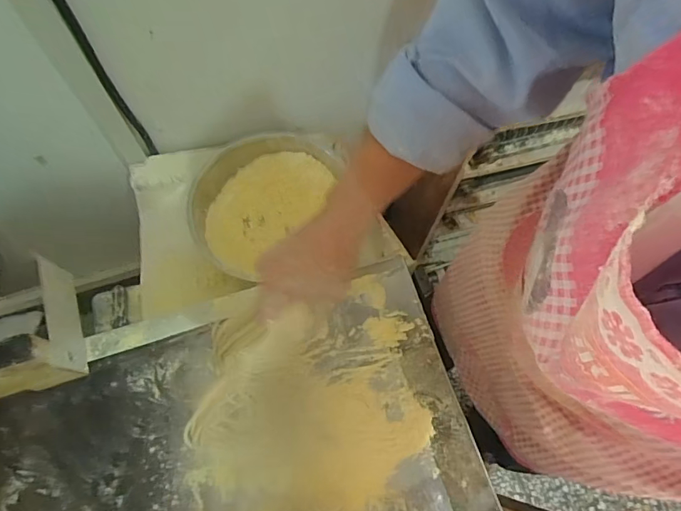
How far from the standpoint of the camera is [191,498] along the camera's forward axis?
1.891 ft

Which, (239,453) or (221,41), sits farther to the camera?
(221,41)

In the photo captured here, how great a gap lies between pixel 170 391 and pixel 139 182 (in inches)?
13.54

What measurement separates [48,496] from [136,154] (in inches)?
19.40

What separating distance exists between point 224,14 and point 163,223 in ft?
1.134

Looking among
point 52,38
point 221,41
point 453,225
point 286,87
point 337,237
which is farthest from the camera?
point 453,225

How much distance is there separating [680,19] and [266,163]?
63.1cm

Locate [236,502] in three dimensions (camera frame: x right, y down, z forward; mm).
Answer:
(-134, 317, 575)

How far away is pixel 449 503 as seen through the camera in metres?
0.579

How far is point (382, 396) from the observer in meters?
0.621

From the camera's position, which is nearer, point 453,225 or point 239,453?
point 239,453

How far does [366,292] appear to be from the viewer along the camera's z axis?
0.667 meters

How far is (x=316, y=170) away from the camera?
2.429 ft

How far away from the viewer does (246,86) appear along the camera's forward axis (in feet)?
2.403

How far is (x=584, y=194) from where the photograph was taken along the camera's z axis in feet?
0.797

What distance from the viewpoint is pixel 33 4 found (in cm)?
48.1

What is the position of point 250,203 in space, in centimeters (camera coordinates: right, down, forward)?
(-15.2, -8.8, 75.7)

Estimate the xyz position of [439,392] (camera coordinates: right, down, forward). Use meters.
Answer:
(0.132, 0.183, 0.595)

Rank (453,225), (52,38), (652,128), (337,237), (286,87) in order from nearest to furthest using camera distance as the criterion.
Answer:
(652,128), (337,237), (52,38), (286,87), (453,225)

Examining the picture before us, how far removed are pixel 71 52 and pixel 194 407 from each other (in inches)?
18.91

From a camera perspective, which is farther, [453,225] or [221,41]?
[453,225]

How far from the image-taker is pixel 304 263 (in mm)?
349

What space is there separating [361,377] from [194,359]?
23.7 cm
